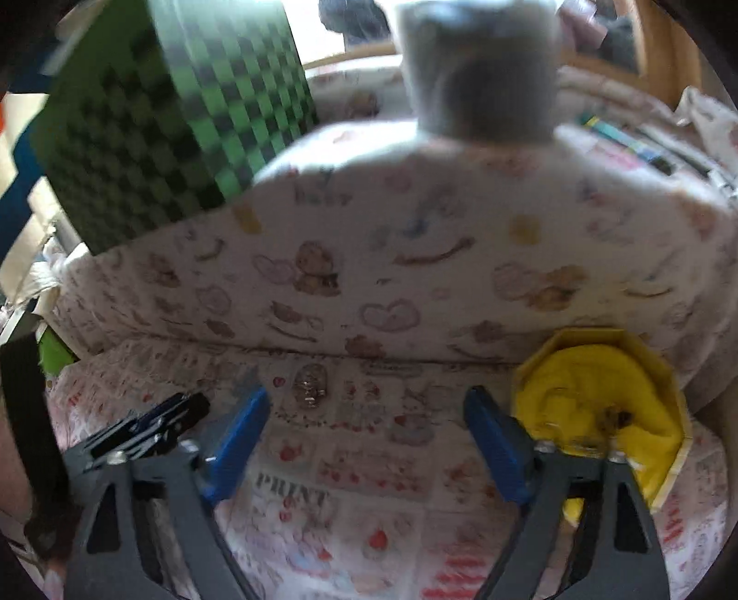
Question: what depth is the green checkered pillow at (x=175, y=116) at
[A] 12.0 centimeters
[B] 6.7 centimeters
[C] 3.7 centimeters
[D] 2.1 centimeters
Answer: B

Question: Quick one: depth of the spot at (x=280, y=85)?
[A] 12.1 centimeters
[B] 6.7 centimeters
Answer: A

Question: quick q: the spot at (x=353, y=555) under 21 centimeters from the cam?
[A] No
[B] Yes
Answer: B

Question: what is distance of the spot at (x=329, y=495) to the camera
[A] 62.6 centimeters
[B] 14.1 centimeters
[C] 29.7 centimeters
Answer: B

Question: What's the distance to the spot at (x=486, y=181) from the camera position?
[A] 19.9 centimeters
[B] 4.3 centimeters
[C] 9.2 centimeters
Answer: C

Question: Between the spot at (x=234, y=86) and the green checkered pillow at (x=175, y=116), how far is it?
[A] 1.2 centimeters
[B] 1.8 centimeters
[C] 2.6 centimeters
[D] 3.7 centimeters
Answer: D

